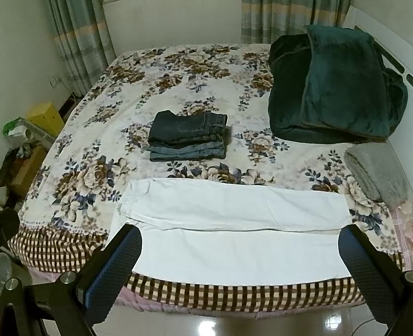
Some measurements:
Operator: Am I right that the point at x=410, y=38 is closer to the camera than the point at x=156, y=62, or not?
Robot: yes
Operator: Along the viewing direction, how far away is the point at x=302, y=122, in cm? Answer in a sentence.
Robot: It's about 93.5 cm away.
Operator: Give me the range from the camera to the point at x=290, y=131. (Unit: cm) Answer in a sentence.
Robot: It's 99.8 cm away.
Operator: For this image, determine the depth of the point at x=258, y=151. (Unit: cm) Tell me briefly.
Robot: Approximately 99.8 cm.
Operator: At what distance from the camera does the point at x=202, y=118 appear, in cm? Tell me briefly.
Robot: 98.5 cm or so.
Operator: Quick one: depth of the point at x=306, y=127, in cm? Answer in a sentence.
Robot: The camera is 96.0 cm from the point at x=306, y=127.
